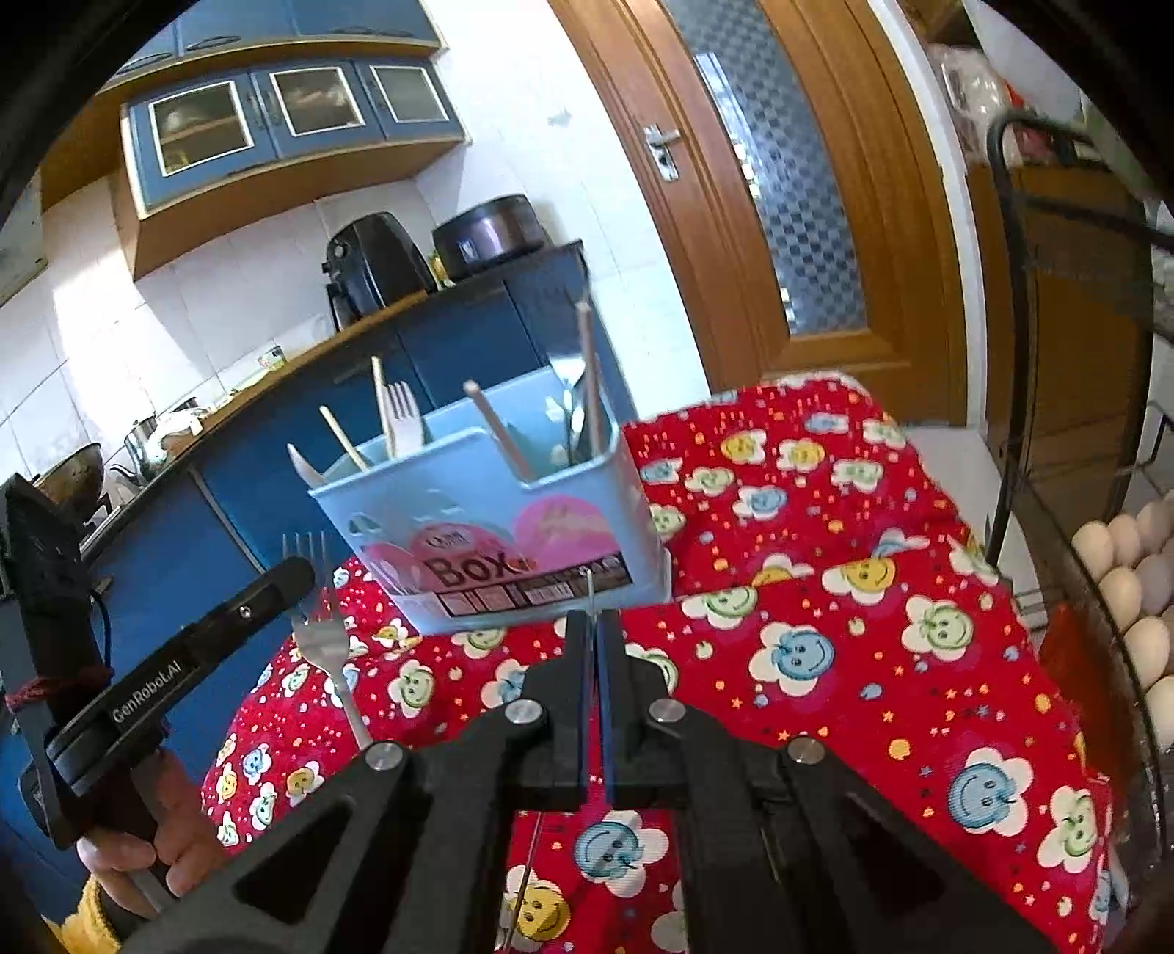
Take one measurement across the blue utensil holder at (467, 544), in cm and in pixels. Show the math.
Physical size ≈ 14.1 cm
Opposite edges: (444, 408), (529, 622)
Apparent size = √((529 - 444)² + (622 - 408)²) = 230 px
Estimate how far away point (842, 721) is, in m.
0.147
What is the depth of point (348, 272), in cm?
87.0
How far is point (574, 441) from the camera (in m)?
0.240
